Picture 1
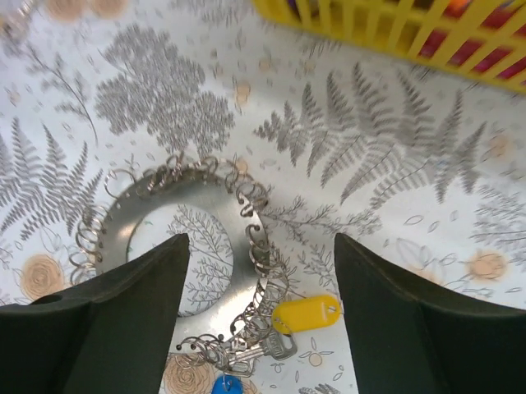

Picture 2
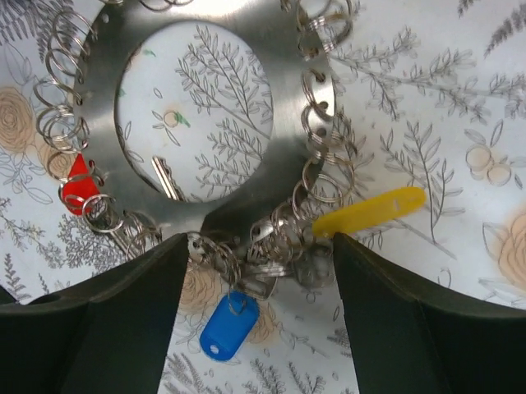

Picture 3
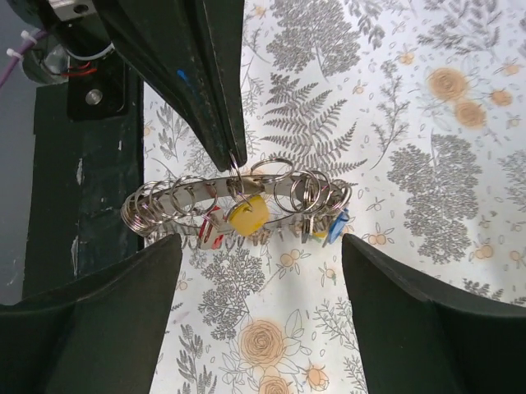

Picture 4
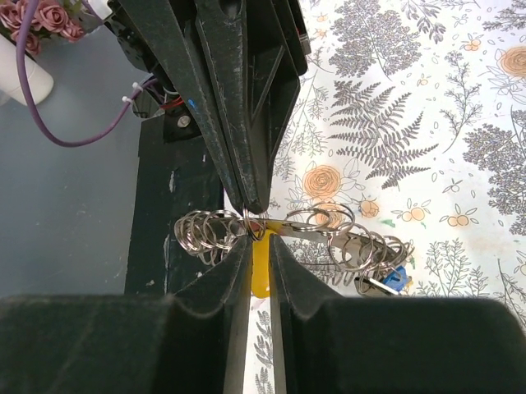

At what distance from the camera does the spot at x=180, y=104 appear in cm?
46 cm
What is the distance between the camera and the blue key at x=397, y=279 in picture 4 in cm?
27 cm
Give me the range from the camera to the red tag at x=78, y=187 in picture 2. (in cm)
19 cm
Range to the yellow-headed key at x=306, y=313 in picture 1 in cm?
22 cm
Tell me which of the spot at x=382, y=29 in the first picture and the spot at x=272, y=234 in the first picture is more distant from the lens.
The spot at x=272, y=234 in the first picture
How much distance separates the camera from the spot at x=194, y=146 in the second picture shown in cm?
16 cm
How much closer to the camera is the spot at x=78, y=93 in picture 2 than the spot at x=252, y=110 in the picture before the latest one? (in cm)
18 cm
